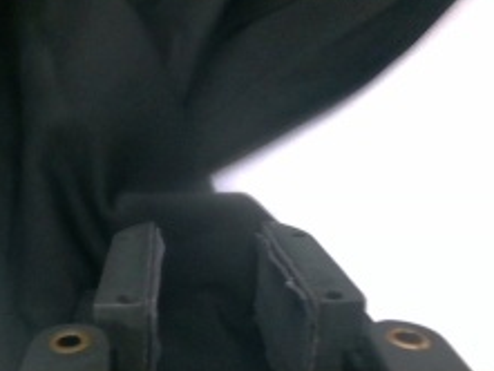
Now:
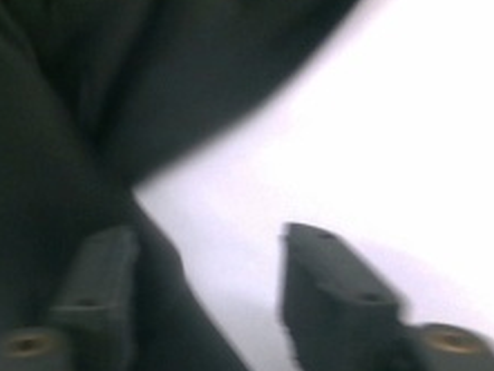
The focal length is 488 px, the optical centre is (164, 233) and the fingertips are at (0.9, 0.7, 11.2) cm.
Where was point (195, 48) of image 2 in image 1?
[298, 5]
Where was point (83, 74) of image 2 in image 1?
[174, 27]
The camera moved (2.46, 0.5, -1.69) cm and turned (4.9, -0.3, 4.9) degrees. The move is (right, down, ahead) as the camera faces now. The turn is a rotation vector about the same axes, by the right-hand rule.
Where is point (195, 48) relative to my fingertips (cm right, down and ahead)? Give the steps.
Match in image 1: (298, 5)
Lens distortion: small
Corrected for the turn = (298, 5) rotated by (-4.9, 0.3, -4.9) degrees = (278, 44)
Disparity in x = 278 - 195 = 83 px
Pixels from centre = 278 - 164 = 114 px
Depth = (focal length * move right - pixels from centre * move ahead) / disparity = (488 * 2.46 - 114 * (-1.69)) / 83 = (1200.48 - (-192.66)) / 83 = 1393.14 / 83 = 16.8 cm
Right of the camera = (x - centre x) * depth / focal length = (195 - 164) * 16.8 / 488 = 1.1 cm
Down from the camera = (y - centre y) * depth / focal length = (48 - 233) * 16.8 / 488 = -6.4 cm
Offset = (right, down, depth) - fingertips = (1.1, -6.4, 16.8) - (0.9, 0.7, 11.2) = (0.2, -7.1, 5.6) cm
Between the fingers? no
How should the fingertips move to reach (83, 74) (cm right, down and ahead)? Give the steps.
Match in image 1: (174, 27)
Lens distortion: small
Corrected for the turn = (174, 27) rotated by (-4.9, 0.3, -4.9) degrees = (161, 74)
Disparity in x = 161 - 83 = 78 px
Pixels from centre = 161 - 164 = -3 px
Depth = (focal length * move right - pixels from centre * move ahead) / disparity = (488 * 2.46 - (-3) * (-1.69)) / 78 = (1200.48 - 5.07) / 78 = 1195.41 / 78 = 15.3 cm
Right of the camera = (x - centre x) * depth / focal length = (83 - 164) * 15.3 / 488 = -2.5 cm
Down from the camera = (y - centre y) * depth / focal length = (74 - 233) * 15.3 / 488 = -5.0 cm
Offset = (right, down, depth) - fingertips = (-2.5, -5.0, 15.3) - (0.9, 0.7, 11.2) = (-3.4, -5.7, 4.1) cm
Between the fingers? no
